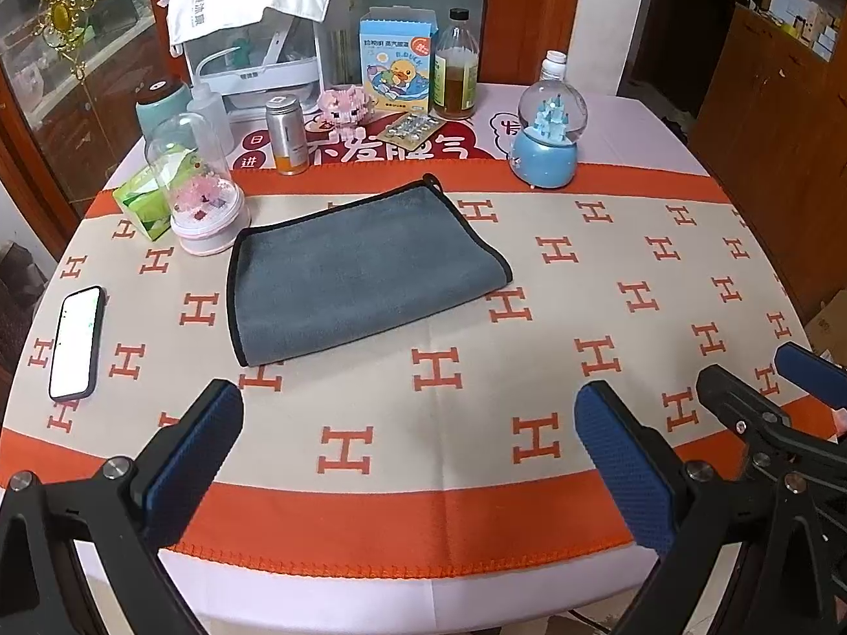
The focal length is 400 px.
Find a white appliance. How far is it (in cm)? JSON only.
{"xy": [259, 27], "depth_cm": 55.2}
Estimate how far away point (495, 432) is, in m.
0.34
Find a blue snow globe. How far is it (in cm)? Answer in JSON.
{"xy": [547, 137], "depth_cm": 50.6}
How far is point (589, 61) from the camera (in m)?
0.74
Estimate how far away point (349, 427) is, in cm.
34.0
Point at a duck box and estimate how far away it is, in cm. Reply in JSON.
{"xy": [398, 59], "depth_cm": 60.9}
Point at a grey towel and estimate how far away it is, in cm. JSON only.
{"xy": [359, 269], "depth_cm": 43.8}
